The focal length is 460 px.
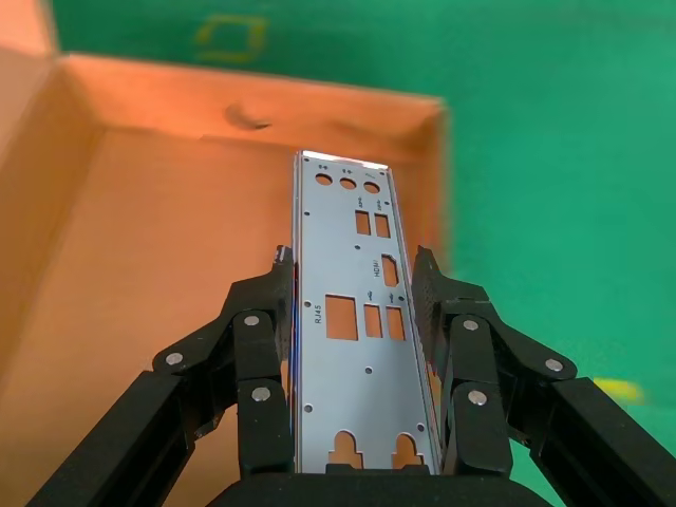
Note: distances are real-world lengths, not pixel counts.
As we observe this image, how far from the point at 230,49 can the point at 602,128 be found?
0.272 metres

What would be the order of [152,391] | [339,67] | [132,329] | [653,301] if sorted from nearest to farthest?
[152,391], [132,329], [653,301], [339,67]

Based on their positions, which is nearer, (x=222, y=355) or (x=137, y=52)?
(x=222, y=355)

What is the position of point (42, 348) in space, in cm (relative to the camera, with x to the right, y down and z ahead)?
(-15.0, 4.8, 23.0)

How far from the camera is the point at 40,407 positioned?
218 millimetres

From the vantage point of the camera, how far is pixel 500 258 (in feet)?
0.926

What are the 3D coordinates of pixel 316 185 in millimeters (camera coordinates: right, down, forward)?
(-9, -29, 196)

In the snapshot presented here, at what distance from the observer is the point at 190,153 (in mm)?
285

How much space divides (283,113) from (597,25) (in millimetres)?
280

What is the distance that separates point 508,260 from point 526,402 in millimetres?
182

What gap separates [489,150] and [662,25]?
8.28 inches

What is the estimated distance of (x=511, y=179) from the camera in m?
0.306

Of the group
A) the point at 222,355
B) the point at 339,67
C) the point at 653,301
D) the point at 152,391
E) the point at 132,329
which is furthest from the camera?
the point at 339,67

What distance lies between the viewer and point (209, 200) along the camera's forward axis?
272 millimetres

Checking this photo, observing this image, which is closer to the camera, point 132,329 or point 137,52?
point 132,329

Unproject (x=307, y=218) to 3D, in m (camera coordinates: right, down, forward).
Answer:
(-0.012, -0.014, 0.181)

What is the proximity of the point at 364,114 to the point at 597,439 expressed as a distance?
0.216 meters

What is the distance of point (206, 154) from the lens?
0.286m

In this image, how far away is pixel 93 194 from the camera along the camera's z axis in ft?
0.881

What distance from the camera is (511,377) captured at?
0.114 metres

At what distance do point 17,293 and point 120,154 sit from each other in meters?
0.100

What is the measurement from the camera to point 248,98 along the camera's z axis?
26.4cm
